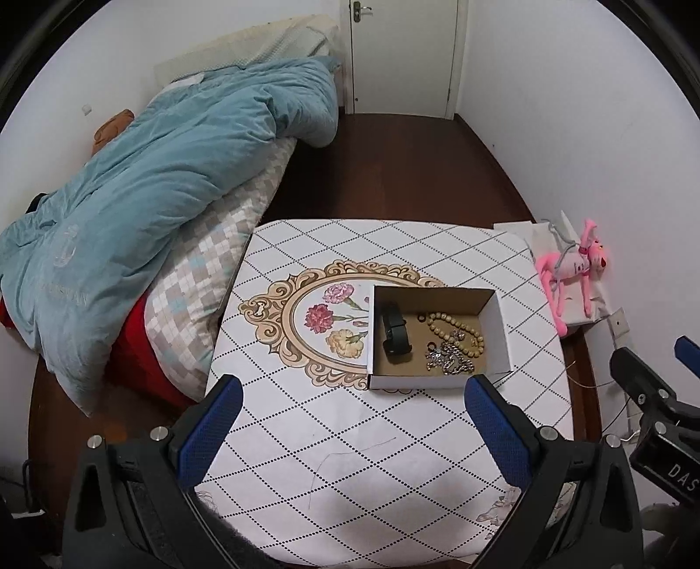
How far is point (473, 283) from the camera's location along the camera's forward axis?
42.7cm

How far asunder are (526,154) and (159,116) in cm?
168.1

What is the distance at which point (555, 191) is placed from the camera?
2.744 ft

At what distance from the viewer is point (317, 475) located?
281mm

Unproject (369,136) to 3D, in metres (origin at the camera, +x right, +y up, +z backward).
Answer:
(0.119, 1.115, -1.619)

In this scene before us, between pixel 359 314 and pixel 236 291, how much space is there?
214mm

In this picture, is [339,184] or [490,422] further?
[339,184]

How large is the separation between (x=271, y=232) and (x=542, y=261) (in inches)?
32.77

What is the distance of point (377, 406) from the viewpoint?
329 mm

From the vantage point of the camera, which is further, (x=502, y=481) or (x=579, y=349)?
(x=579, y=349)

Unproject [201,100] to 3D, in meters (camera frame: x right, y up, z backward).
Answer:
(-0.626, 0.817, -0.752)

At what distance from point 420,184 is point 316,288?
1124 mm

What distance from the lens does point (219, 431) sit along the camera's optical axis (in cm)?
8.2

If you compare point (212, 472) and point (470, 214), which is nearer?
point (212, 472)

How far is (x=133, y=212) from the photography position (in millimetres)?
319

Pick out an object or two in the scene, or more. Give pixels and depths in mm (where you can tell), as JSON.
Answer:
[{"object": "open white cardboard box", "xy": [438, 336], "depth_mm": 376}, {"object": "black strap-like band", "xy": [395, 335]}, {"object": "tangled silver chain", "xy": [448, 361]}, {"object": "tan beaded bracelet", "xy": [460, 328]}]

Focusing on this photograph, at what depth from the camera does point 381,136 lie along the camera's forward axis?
1623mm

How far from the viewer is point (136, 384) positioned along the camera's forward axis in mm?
441
